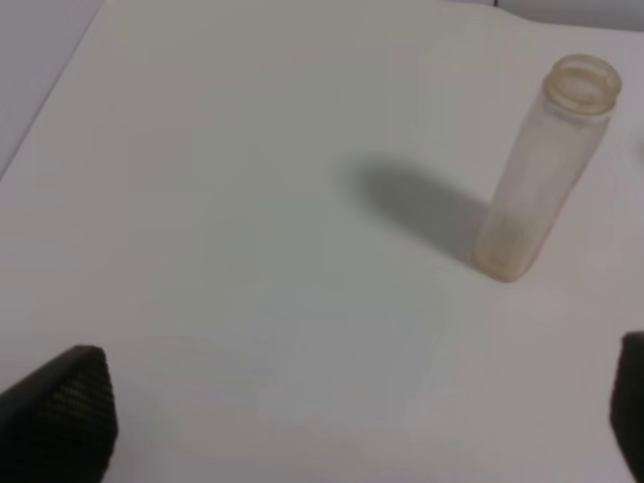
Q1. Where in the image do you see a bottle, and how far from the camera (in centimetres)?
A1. (543, 171), 32 cm

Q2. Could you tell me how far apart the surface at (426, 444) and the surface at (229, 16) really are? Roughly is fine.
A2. About 42 cm.

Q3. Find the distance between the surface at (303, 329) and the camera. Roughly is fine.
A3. About 35 cm.

